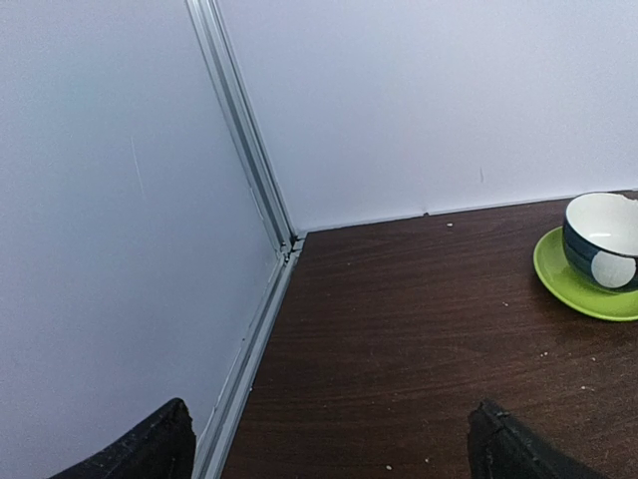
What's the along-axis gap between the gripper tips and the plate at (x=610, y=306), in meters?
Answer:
Roughly 0.121 m.
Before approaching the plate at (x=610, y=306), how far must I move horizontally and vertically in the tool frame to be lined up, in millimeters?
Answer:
It's 249 mm to the right and 51 mm down in the gripper's frame.
